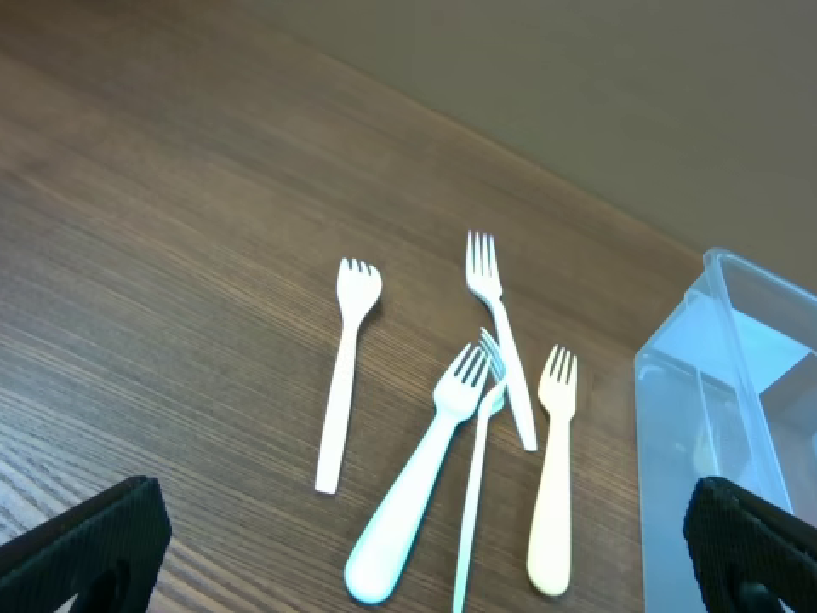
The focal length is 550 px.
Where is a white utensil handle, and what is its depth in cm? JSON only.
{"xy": [380, 554], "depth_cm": 23.2}
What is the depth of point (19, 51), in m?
0.40
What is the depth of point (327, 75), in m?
0.56
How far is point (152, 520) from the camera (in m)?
0.09
